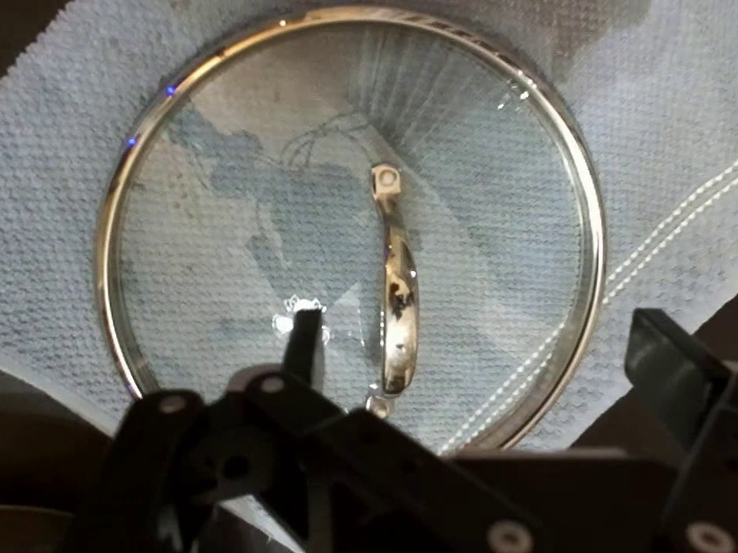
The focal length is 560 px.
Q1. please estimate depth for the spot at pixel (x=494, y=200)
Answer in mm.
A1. 290

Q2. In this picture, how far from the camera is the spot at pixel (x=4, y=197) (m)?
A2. 0.244

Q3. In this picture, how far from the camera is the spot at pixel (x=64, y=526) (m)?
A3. 0.280

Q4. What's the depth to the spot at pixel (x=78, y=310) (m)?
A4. 0.265

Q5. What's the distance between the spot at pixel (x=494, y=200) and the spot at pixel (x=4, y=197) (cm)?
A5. 22.6

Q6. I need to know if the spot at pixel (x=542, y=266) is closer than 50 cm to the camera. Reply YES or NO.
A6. YES

